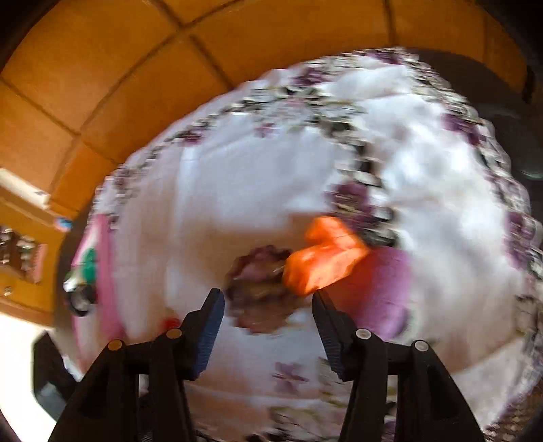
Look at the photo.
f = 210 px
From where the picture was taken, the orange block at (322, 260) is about 13.5 cm away.
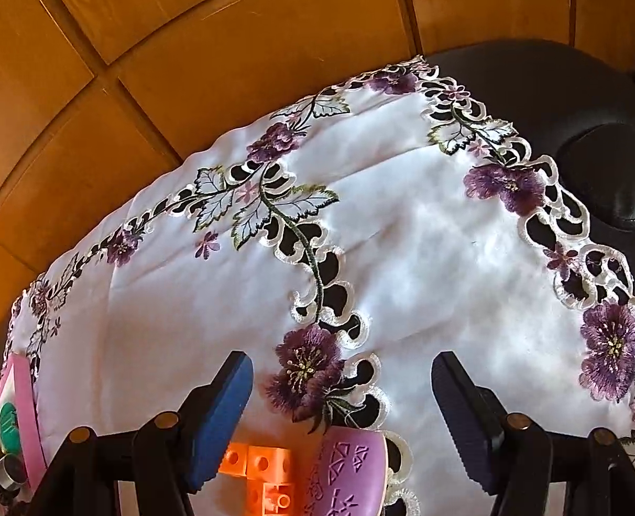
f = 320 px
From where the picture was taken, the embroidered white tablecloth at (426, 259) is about 19.5 cm away.
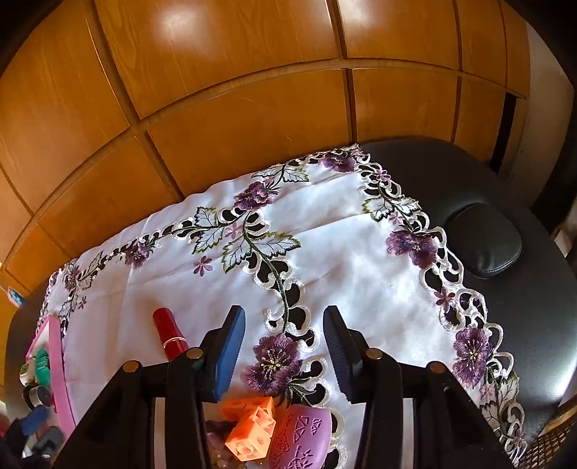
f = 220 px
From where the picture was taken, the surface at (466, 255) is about 19.3 cm away.
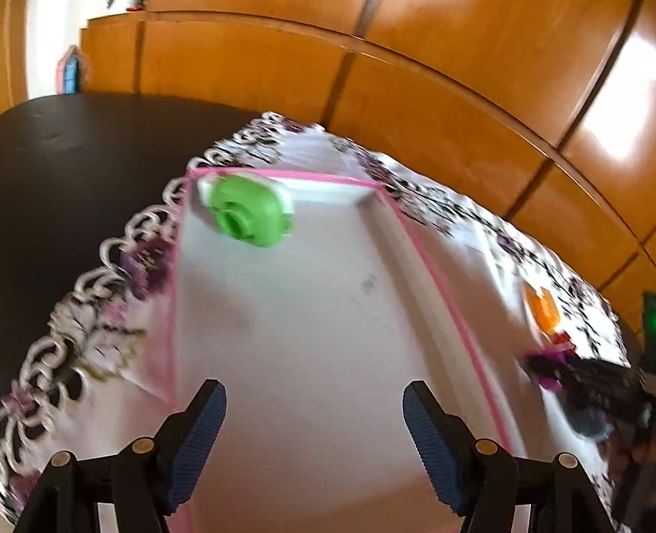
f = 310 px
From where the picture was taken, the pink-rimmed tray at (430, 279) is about 23.4 cm away.
